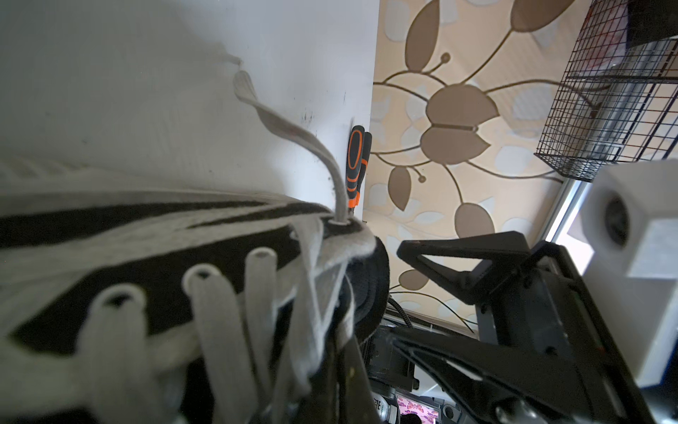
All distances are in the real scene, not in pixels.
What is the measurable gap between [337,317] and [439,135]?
1.670ft

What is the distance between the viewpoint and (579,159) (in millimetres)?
426

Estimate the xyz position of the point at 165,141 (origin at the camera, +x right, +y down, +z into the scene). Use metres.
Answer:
(-0.071, -0.027, 0.097)

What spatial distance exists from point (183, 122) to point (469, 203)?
0.578 m

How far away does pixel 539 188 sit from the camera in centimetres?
48.5

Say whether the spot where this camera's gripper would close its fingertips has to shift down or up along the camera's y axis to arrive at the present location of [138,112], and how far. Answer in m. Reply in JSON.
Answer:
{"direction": "up", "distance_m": 0.084}

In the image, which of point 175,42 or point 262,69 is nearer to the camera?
point 175,42

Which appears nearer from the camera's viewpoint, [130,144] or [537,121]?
[130,144]

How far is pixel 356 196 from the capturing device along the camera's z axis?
38.9 centimetres

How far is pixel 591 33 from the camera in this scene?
330 millimetres

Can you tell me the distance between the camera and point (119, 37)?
76 mm

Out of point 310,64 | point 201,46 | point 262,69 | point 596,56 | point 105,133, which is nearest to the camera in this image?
point 105,133

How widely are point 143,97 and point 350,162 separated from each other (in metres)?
0.284

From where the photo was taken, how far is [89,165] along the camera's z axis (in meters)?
0.074

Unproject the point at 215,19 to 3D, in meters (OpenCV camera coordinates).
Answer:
(-0.056, -0.082, 0.107)

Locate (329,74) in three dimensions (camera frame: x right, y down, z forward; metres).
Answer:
(-0.009, -0.133, 0.243)

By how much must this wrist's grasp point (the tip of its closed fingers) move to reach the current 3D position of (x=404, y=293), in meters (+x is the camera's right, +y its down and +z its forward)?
(0.203, 0.183, 0.630)

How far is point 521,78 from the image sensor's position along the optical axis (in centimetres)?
42.3

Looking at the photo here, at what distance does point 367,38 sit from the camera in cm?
34.8

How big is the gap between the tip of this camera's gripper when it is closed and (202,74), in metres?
0.125

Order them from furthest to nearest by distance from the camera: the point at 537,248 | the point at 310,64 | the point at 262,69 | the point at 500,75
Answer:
the point at 500,75, the point at 310,64, the point at 537,248, the point at 262,69

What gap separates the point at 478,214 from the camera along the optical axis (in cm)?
54.9

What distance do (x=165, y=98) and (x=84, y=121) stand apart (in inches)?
1.14

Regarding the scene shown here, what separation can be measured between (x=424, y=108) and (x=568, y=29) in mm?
232

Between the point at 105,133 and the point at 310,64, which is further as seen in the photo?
the point at 310,64

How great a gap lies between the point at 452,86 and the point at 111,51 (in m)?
0.519

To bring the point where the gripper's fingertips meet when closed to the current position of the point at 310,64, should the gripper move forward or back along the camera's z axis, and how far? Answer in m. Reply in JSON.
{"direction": "forward", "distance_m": 0.106}
